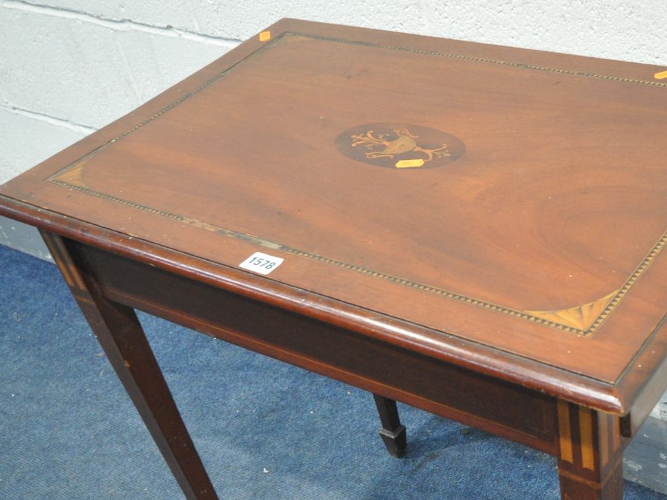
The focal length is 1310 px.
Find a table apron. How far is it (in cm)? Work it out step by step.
Position in the image: (330, 348)
Edges: (71, 248), (555, 430)
Size in the image = √((555 − 71)² + (430 − 248)²) = 517 px
True size ≈ 48.5 cm
Distance from the camera = focal length × true size / size in the image = 1310 × 48.5 / 517 = 122.9 cm
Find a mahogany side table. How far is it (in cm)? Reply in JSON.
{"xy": [446, 258], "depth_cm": 117.3}
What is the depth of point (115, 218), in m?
1.269
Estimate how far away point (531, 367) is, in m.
1.061
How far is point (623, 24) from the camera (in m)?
1.510
